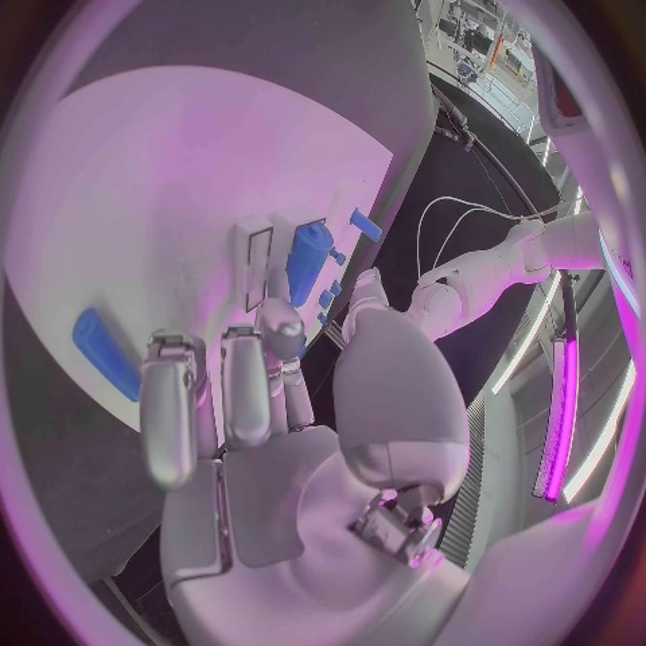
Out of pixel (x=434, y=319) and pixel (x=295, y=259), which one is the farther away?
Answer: Pixel (x=434, y=319).
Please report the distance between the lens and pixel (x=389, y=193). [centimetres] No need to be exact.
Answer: 35 centimeters.
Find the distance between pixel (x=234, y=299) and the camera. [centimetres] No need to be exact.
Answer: 13 centimeters.
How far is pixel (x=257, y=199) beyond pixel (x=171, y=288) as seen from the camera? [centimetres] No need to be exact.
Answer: 2 centimeters.
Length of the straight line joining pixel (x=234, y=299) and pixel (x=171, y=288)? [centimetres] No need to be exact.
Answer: 5 centimeters.
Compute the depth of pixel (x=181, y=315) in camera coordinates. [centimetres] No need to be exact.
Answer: 9 centimeters.
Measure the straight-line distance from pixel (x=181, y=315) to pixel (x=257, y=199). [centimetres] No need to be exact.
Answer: 7 centimeters.
